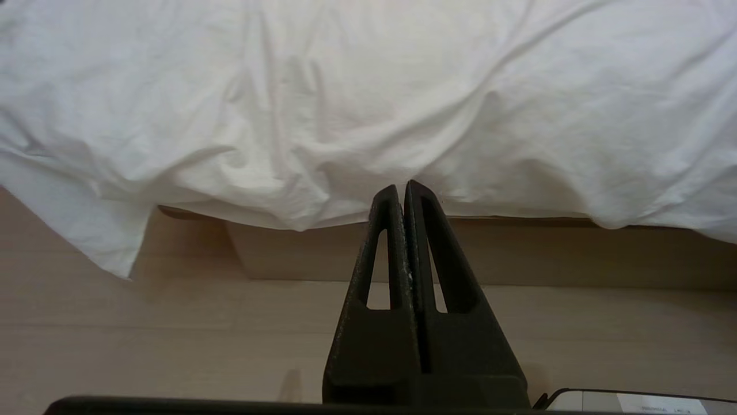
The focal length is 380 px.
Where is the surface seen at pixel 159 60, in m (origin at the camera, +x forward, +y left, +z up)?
(0.440, 0.247, 0.178)

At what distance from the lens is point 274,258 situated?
82.6cm

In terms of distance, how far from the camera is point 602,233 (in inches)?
29.04

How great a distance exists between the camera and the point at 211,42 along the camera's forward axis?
1.468 ft

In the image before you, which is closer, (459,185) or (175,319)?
(459,185)

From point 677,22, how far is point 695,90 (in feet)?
0.252

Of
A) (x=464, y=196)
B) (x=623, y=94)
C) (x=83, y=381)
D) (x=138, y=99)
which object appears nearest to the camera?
(x=623, y=94)

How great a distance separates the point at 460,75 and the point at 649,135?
0.730 ft

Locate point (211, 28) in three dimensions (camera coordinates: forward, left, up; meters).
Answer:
(0.449, 0.190, 0.220)

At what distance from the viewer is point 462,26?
1.382 ft

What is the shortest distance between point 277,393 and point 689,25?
2.654 feet

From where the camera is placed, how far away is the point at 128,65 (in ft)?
1.437

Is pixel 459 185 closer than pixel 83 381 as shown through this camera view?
Yes

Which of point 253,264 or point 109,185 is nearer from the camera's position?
point 109,185

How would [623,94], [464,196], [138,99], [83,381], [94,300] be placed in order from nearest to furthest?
1. [623,94]
2. [138,99]
3. [464,196]
4. [83,381]
5. [94,300]

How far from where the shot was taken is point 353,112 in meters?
0.428

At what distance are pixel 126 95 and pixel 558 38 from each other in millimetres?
491

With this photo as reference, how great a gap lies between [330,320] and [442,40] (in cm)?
60.0

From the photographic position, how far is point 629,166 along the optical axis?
17.18 inches

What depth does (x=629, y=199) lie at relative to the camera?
0.466 metres

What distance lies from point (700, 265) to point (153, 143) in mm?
1052

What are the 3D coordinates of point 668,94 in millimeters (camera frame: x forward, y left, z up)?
(405, -324, 127)

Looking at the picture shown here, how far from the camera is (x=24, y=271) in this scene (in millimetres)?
900
